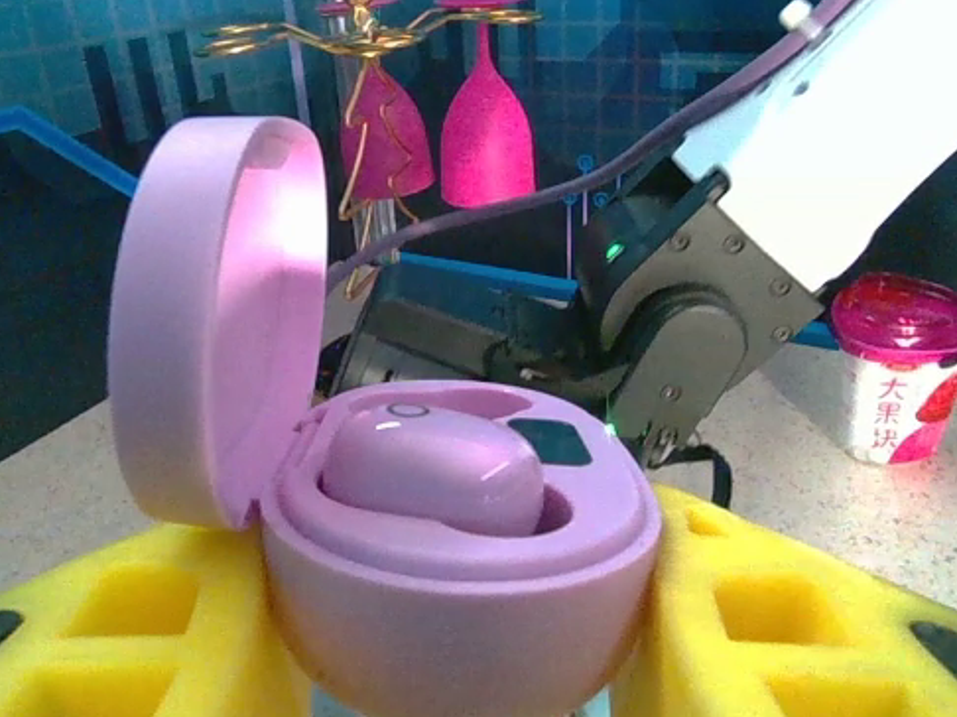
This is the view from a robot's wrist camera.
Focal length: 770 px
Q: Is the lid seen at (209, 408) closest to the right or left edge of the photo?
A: left
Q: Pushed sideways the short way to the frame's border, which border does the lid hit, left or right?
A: left
